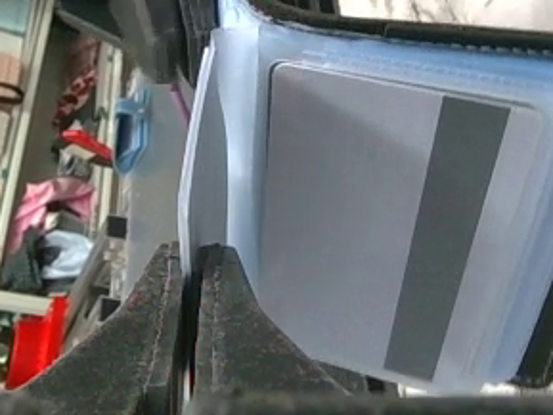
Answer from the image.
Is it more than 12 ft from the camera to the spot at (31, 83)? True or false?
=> false
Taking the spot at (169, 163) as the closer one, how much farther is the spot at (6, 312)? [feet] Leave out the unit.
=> 4.5
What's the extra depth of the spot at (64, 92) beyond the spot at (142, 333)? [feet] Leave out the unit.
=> 9.4
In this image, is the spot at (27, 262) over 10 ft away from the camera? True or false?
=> false
